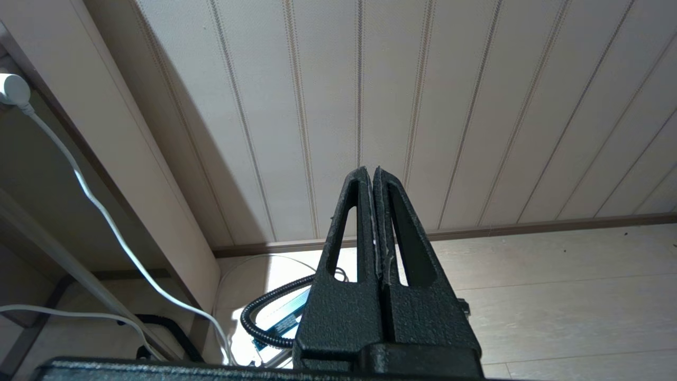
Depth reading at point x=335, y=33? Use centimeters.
55.0
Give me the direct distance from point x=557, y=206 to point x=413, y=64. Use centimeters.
55.1
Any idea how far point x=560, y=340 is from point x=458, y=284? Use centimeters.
22.0
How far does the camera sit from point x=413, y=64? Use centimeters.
58.2
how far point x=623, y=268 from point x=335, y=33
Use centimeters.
81.8
